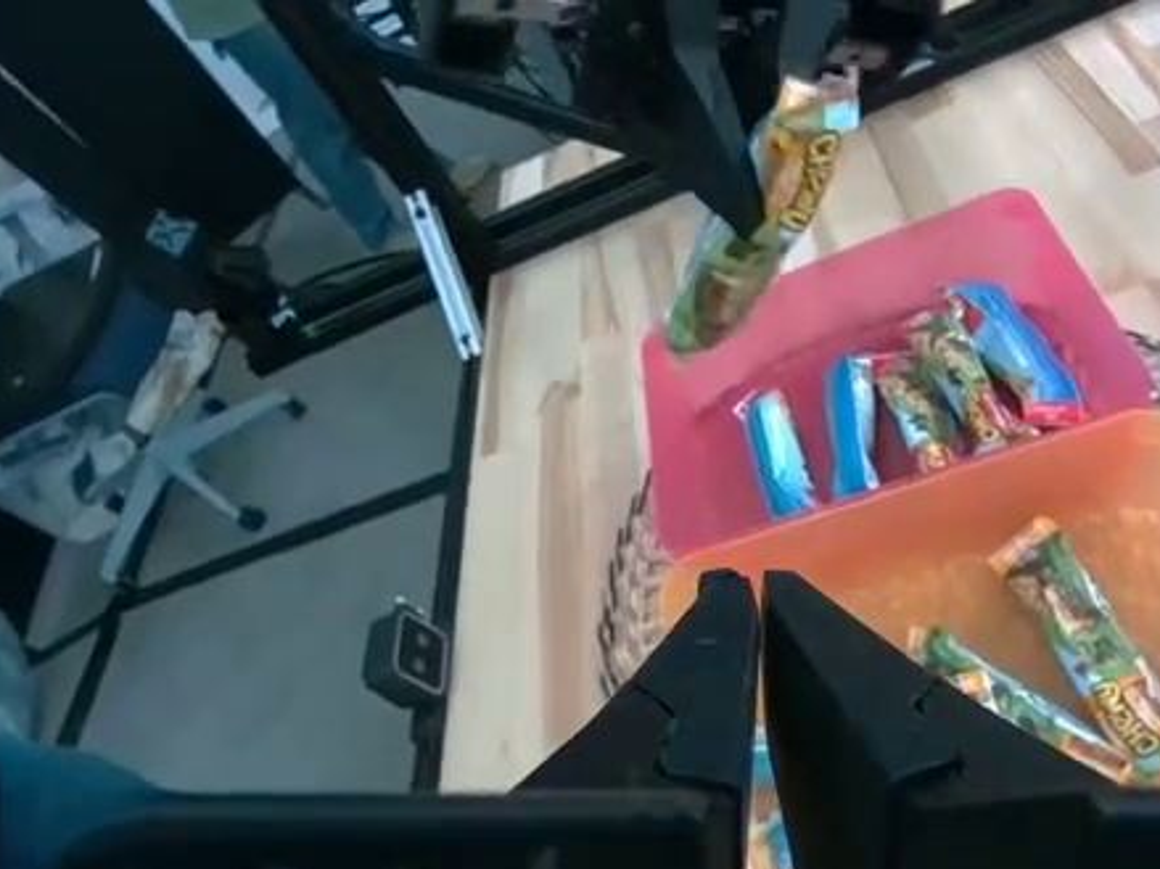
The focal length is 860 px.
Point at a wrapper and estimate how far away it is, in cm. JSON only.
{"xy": [1150, 730], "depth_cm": 34.9}
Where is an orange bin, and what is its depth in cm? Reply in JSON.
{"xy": [891, 553], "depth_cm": 44.6}
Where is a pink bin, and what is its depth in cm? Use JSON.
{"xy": [838, 305], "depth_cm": 56.4}
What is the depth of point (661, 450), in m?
0.509
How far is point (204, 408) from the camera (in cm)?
263.5
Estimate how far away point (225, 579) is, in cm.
212.9
